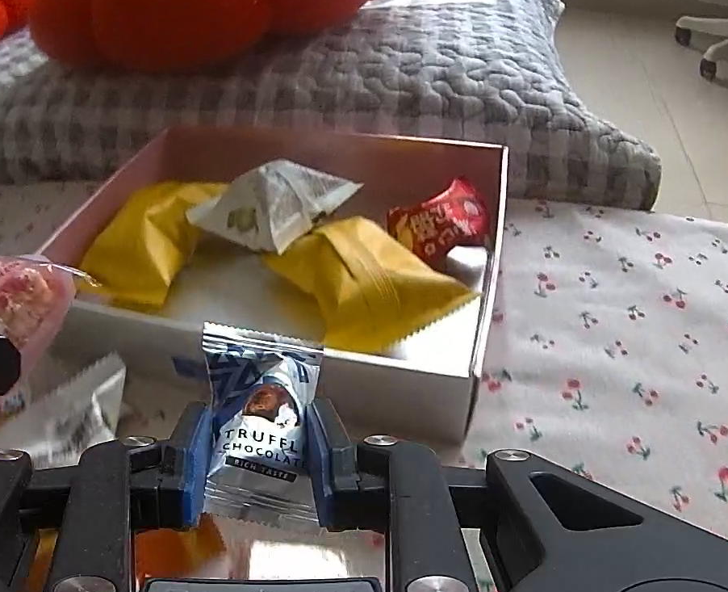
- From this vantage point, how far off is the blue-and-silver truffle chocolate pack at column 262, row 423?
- Roughly 12.9 cm.
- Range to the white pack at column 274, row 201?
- Roughly 33.6 cm.
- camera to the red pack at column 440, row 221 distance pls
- Roughly 33.6 cm.
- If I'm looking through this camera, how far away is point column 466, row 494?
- Roughly 9.0 cm.
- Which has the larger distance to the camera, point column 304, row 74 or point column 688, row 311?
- Point column 304, row 74.
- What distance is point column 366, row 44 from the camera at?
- Roughly 46.0 cm.
